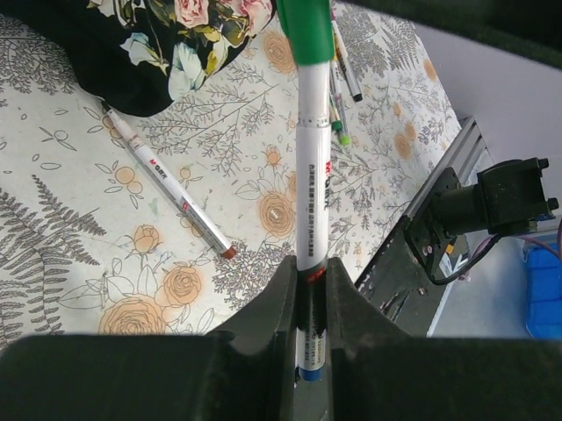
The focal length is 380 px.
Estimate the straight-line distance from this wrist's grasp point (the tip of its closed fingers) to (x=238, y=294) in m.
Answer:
0.157

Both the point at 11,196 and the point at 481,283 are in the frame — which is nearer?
the point at 11,196

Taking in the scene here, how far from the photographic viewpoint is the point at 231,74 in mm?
340

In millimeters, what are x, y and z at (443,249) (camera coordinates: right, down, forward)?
(229, 55, 508)

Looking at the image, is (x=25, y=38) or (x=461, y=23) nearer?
(x=461, y=23)

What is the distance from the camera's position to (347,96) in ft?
1.475

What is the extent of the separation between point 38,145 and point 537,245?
0.830m

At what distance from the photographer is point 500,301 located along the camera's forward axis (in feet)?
2.002

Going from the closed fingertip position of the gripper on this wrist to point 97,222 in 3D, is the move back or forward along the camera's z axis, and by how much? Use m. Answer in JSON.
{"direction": "forward", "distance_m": 0.094}

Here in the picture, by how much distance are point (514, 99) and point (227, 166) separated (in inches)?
24.28

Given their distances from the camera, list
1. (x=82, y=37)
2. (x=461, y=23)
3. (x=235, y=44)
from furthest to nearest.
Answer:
1. (x=235, y=44)
2. (x=82, y=37)
3. (x=461, y=23)

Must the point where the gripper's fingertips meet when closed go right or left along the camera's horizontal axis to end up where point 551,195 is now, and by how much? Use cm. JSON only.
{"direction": "right", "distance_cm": 28.7}

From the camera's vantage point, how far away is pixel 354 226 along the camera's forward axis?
0.403 meters

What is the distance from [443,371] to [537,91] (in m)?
0.786

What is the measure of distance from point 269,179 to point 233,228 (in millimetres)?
62

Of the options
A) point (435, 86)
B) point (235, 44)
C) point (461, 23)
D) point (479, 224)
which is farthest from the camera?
point (435, 86)

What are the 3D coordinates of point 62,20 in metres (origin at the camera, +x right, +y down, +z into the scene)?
(-0.125, -0.110, 0.231)

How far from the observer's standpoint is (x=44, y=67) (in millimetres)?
243

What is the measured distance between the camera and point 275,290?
0.340 feet

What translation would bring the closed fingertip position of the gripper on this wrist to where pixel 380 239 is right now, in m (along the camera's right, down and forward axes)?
(0.103, 0.012, 0.279)

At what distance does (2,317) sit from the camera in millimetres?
204

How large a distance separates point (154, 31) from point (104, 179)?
9.9cm

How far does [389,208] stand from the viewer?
0.454 meters

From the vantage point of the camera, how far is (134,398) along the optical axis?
0.104 ft

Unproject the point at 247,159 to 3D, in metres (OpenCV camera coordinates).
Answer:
(-0.028, -0.044, 0.330)

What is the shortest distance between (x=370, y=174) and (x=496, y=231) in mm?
175

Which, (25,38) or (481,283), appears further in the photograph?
(481,283)
